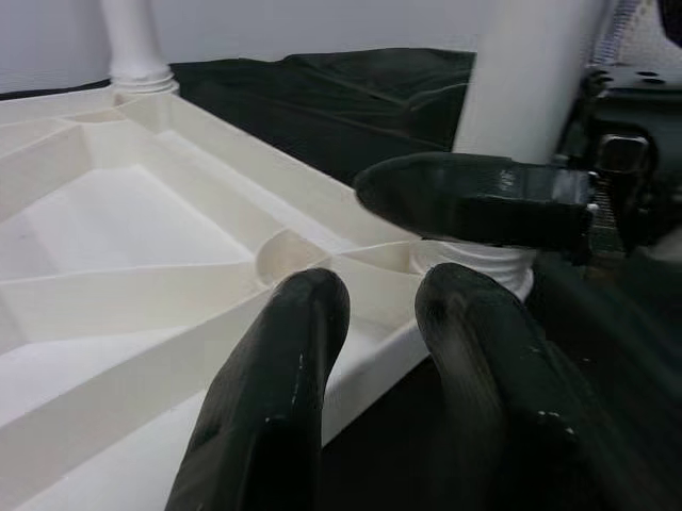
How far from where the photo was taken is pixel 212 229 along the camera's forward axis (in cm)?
26.5

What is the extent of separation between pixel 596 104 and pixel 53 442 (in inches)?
7.90

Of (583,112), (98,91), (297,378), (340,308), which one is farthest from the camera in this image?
(98,91)

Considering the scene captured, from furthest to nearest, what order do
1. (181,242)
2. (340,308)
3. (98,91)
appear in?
(98,91) > (181,242) > (340,308)

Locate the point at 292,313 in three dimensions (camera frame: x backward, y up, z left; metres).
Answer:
(-0.072, -0.010, 0.009)

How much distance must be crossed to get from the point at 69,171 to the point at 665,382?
0.376 metres

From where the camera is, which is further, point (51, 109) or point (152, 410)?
point (51, 109)

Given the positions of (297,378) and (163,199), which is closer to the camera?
(297,378)

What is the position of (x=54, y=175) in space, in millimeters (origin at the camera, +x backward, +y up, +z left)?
(-294, 56, 198)

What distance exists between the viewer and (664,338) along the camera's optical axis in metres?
0.216

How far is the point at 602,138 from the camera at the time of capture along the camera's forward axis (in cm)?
13.8

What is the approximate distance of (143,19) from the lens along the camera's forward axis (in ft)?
1.201

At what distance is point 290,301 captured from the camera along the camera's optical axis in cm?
7.7

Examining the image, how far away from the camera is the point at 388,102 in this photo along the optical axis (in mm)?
505

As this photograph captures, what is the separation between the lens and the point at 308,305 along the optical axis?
0.076 m

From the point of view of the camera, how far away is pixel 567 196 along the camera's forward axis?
0.130 meters

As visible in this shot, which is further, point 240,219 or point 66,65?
point 66,65

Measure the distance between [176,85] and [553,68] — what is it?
0.355m

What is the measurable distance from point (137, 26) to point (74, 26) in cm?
12.5

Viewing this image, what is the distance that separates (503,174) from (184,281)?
13.7 centimetres

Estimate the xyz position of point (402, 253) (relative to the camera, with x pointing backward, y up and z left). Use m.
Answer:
(-0.194, 0.001, -0.026)

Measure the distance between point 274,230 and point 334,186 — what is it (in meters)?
0.045

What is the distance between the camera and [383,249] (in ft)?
0.623
